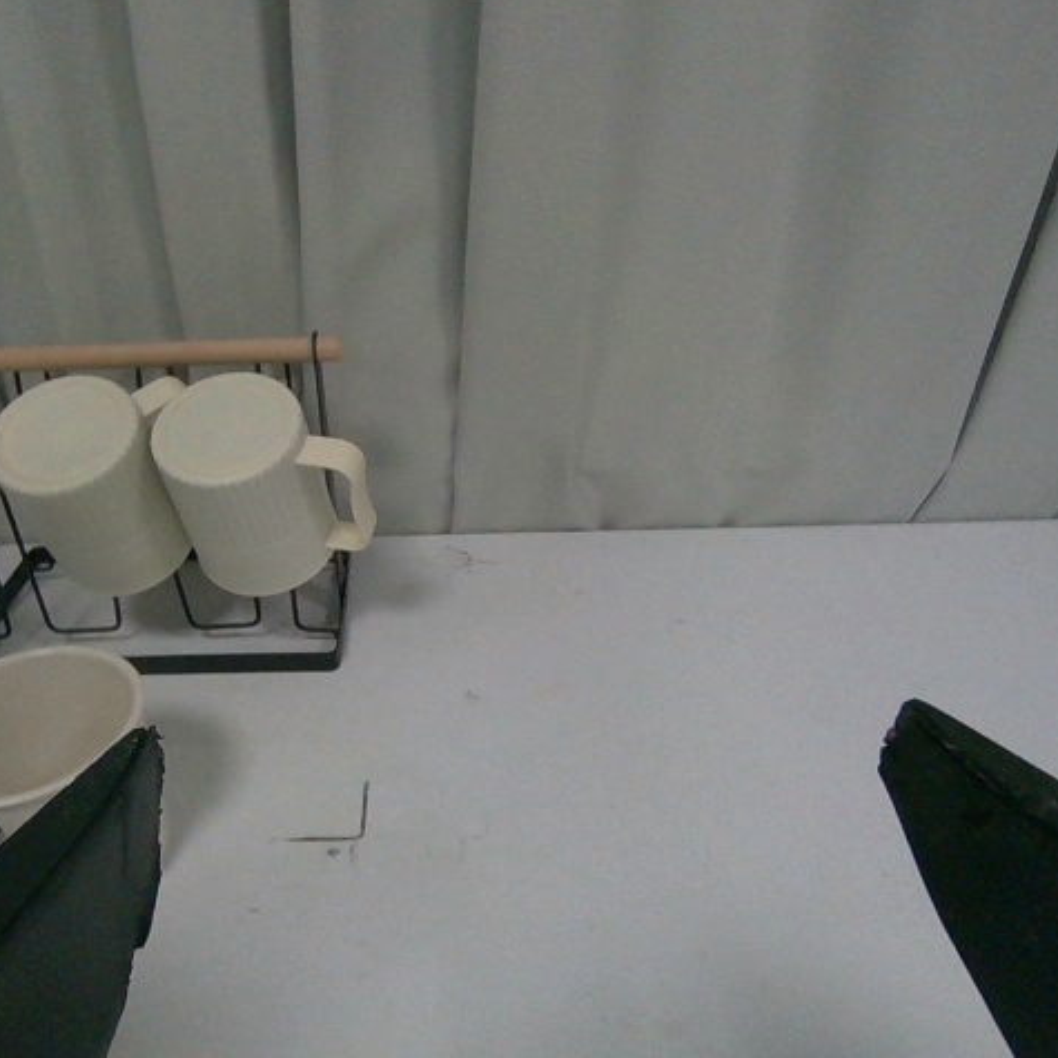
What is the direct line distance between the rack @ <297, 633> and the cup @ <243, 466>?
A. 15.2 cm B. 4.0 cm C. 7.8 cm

A.

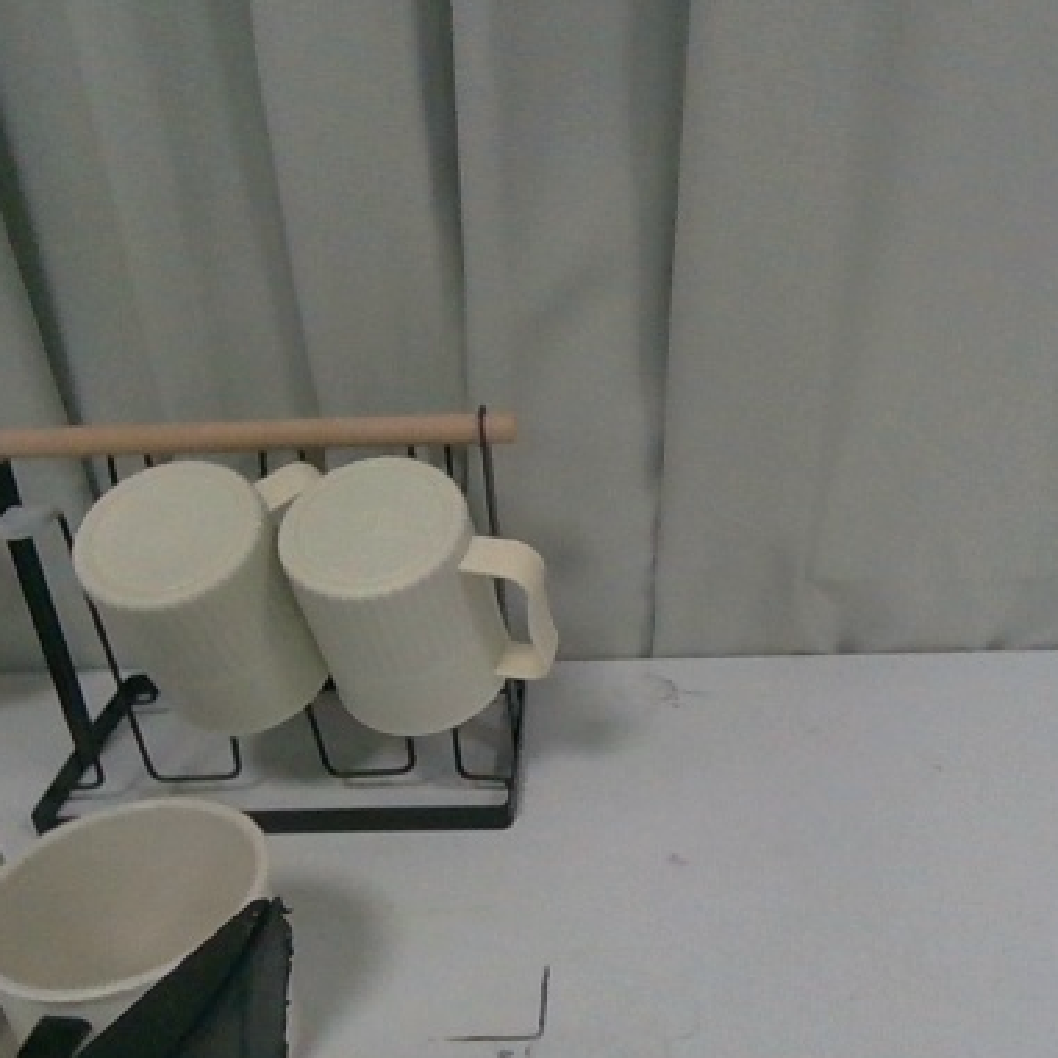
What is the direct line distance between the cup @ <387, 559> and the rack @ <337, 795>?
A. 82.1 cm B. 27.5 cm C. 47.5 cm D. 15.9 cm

D.

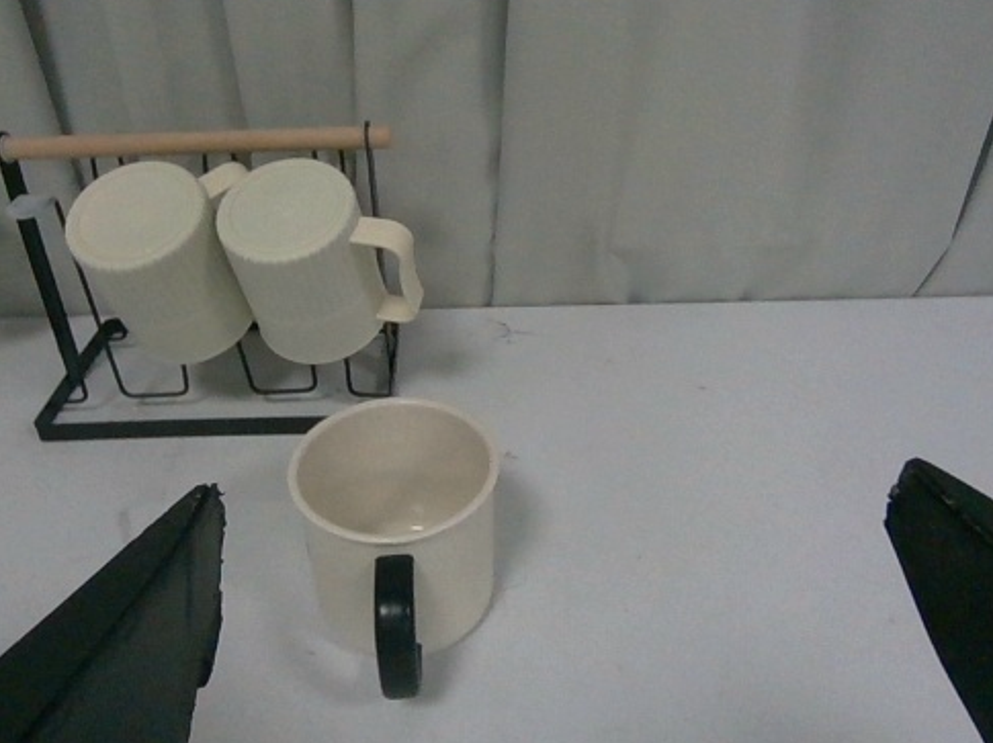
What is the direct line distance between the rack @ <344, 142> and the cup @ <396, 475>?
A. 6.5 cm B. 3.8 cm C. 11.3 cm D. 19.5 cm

D.

